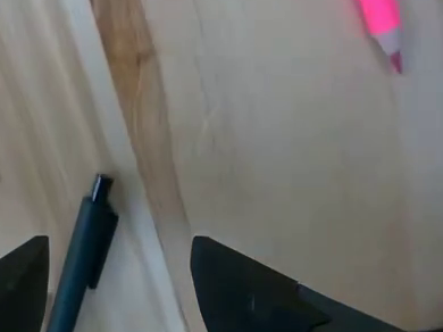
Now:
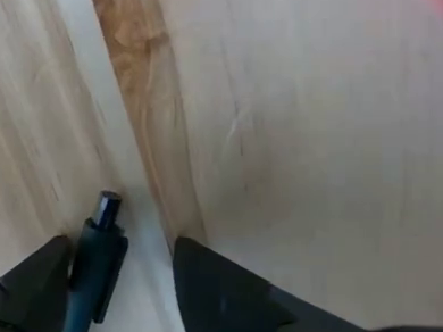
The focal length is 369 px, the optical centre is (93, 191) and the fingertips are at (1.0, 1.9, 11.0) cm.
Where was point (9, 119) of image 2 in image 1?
[27, 114]
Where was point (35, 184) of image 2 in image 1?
[45, 168]
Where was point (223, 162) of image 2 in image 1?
[198, 154]
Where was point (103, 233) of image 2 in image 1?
[98, 206]
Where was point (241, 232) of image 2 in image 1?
[213, 213]
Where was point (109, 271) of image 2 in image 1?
[102, 242]
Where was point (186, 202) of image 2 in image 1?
[169, 186]
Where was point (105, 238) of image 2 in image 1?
[98, 210]
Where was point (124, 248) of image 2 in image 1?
[115, 222]
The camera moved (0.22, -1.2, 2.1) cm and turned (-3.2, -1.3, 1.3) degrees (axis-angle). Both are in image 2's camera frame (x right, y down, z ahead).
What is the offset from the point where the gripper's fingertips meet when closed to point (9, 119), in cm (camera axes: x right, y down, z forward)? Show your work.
Same point in image 1: (27, 114)
Lens distortion: small
Corrected for the turn = (27, 114) rotated by (3.2, 1.3, -1.3) degrees = (33, 94)
Parallax in y = 94 − 119 = -25 px
Pixels from centre = 94 − 191 = -97 px
Depth = (focal length × move down − pixels from centre × move ahead) ÷ parallax = (369 × (-1.2) − (-97) × 2.1) ÷ (-25) = (-442.8 − (-203.7)) ÷ (-25) = -239.1 ÷ (-25) = 9.6 cm
Right of the camera = (x − centre x) × depth ÷ focal length = (9 − 93) × 9.6 ÷ 369 = -2.2 cm
Down from the camera = (y − centre y) × depth ÷ focal length = (119 − 191) × 9.6 ÷ 369 = -1.9 cm
From the fingertips = (right, down, depth) − fingertips = (-2.2, -1.9, 9.6) − (1.0, 1.9, 11.0) = (-3.2, -3.8, -1.4) cm
Is that point where the fingertips would close? no
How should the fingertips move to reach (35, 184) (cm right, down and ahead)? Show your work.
Same point in image 1: (45, 168)
Lens distortion: small
Corrected for the turn = (45, 168) rotated by (3.2, 1.3, -1.3) degrees = (53, 148)
Parallax in y = 148 − 184 = -36 px
Pixels from centre = 148 − 191 = -43 px
Depth = (focal length × move down − pixels from centre × move ahead) ÷ parallax = (369 × (-1.2) − (-43) × 2.1) ÷ (-36) = (-442.8 − (-90.3)) ÷ (-36) = -352.5 ÷ (-36) = 9.8 cm
Right of the camera = (x − centre x) × depth ÷ focal length = (35 − 93) × 9.8 ÷ 369 = -1.5 cm
Down from the camera = (y − centre y) × depth ÷ focal length = (184 − 191) × 9.8 ÷ 369 = -0.2 cm
From the fingertips = (right, down, depth) − fingertips = (-1.5, -0.2, 9.8) − (1.0, 1.9, 11.0) = (-2.5, -2.1, -1.2) cm
Is that point where the fingertips would close? no
